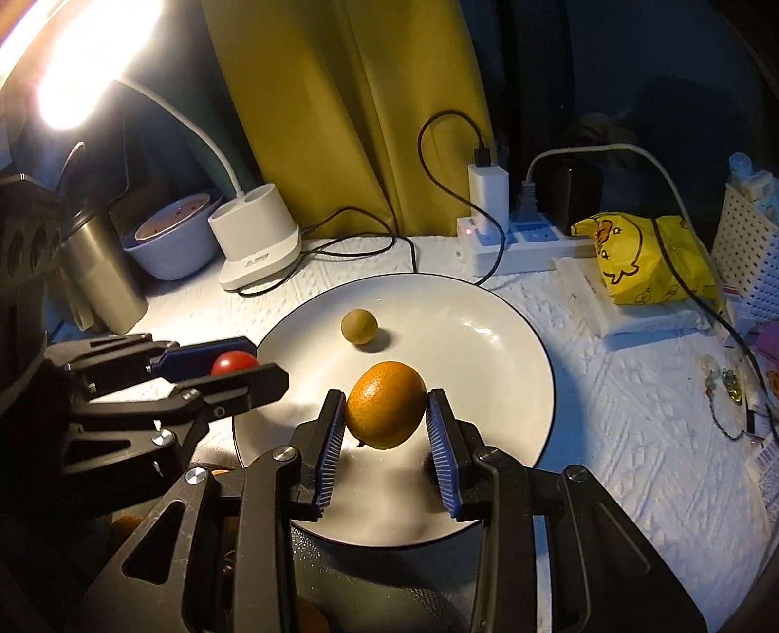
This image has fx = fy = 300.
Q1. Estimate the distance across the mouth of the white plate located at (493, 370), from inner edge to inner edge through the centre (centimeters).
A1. 16 centimeters.

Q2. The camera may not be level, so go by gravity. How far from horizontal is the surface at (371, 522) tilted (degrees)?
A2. 44 degrees.

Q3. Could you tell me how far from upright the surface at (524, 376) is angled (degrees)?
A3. 50 degrees.

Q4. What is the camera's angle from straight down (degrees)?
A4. 49 degrees.

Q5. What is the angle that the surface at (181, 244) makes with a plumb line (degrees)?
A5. 25 degrees.

